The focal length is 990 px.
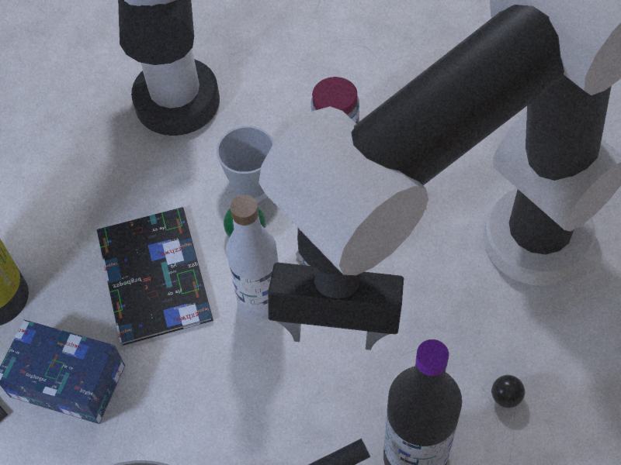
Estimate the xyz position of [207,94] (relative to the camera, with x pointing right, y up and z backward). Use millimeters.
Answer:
(-149, 199, -1426)

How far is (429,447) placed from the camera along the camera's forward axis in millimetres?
1033

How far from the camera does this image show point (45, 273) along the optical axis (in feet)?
4.342

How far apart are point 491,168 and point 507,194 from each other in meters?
0.075

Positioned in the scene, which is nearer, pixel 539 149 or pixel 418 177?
pixel 418 177

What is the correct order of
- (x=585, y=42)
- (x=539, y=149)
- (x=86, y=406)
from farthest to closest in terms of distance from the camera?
(x=86, y=406)
(x=539, y=149)
(x=585, y=42)

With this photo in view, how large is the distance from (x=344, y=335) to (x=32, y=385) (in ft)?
1.271

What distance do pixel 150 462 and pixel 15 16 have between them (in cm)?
82.9

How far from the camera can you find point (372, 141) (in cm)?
87.9

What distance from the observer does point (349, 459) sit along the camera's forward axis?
3.393 ft

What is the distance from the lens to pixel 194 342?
1.263 metres

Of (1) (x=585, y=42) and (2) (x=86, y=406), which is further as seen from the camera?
(2) (x=86, y=406)

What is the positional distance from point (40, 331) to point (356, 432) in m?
0.405

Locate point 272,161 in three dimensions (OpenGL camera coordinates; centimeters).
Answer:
(-3.4, 6.5, -90.0)

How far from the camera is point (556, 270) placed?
125.8 cm

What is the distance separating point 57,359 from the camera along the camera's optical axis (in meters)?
1.189

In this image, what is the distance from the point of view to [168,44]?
1281 mm

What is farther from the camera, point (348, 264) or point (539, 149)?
point (539, 149)

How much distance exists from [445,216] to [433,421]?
0.422 metres

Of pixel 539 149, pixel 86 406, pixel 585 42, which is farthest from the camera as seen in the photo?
pixel 86 406

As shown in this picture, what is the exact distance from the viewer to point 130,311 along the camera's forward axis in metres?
1.279

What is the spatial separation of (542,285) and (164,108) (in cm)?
58.5

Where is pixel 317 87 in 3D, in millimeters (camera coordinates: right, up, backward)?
(10, 194, -1325)
